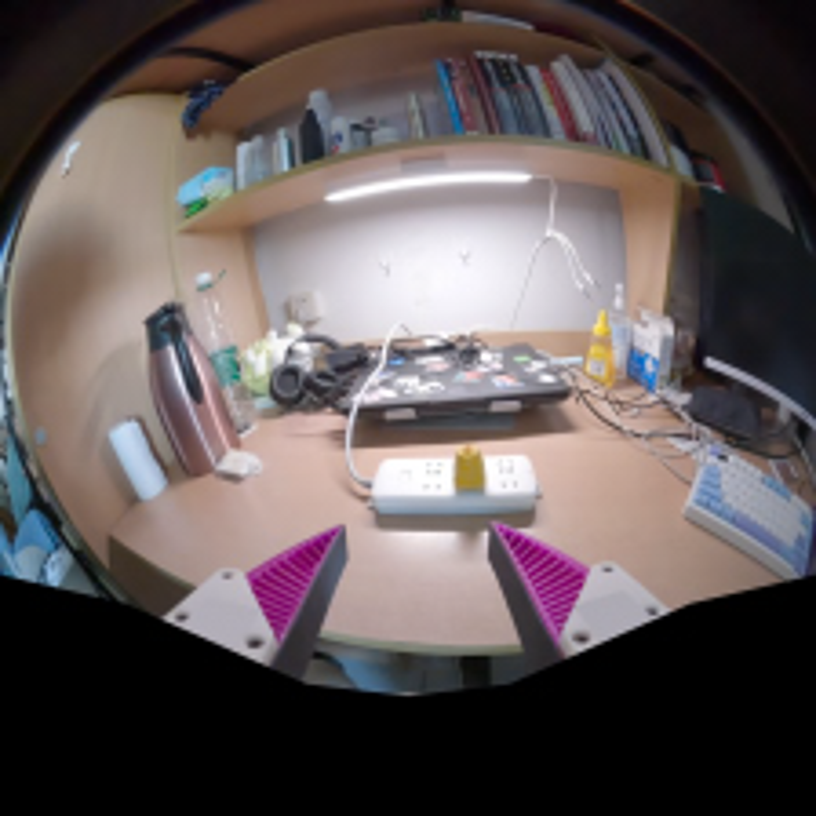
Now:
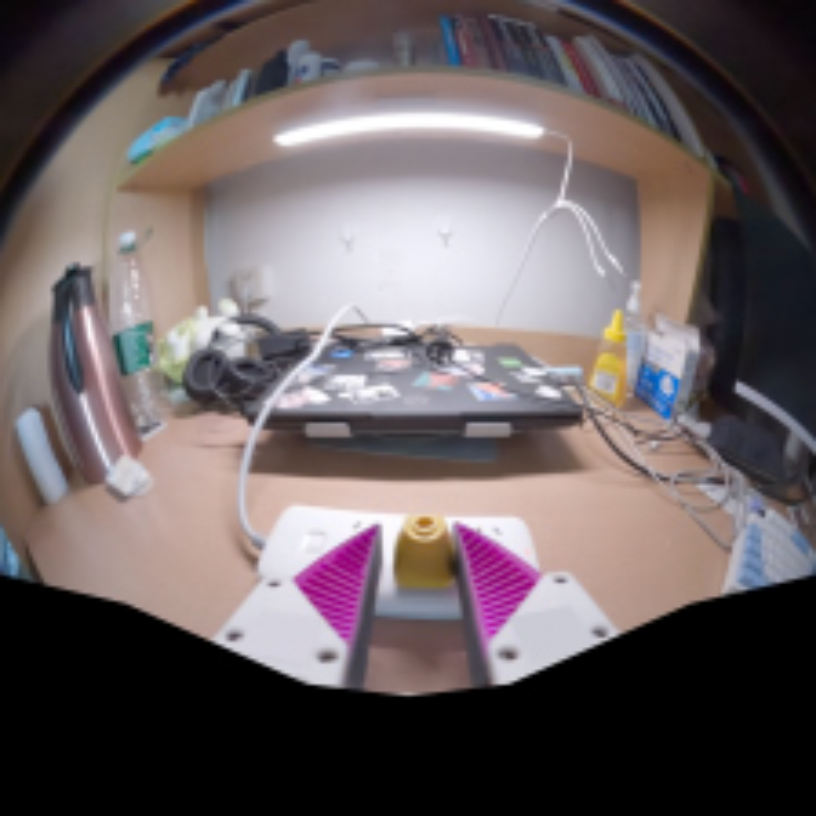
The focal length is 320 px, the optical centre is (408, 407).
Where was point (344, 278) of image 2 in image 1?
[385, 298]
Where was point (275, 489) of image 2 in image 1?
[366, 456]
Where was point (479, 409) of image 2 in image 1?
[499, 393]
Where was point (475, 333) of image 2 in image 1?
[495, 336]
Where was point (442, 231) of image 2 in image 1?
[462, 253]
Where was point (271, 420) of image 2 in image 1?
[359, 411]
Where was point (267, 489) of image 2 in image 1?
[361, 457]
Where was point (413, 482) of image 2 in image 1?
[458, 444]
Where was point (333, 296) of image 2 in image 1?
[377, 313]
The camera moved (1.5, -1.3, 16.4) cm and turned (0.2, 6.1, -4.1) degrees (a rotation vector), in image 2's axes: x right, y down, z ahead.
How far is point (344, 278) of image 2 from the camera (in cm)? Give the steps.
Same point in image 1: (385, 298)
Lens distortion: too large to triangulate
Depth by eye ≈ 68.8 cm
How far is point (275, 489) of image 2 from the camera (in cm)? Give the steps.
Same point in image 1: (366, 456)
Lens distortion: too large to triangulate
Depth by eye ≈ 28.3 cm
